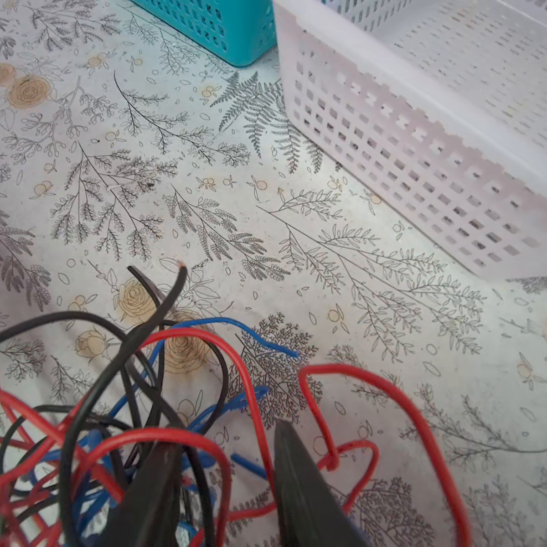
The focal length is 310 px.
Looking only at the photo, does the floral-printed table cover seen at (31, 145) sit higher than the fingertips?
Yes
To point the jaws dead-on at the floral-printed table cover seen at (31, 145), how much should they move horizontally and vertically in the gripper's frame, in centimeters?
Left 16.1 centimeters; up 5.7 centimeters
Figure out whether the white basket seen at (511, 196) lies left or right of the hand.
Right
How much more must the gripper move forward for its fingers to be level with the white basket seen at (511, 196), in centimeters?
Around 7.6 centimeters
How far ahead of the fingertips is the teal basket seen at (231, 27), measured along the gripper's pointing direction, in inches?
Around 9.6 inches
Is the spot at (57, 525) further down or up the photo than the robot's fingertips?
Down
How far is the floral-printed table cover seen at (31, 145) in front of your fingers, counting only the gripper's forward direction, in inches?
Around 8.3 inches
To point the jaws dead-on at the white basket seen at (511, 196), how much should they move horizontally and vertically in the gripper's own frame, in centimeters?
Right 13.2 centimeters; up 5.1 centimeters
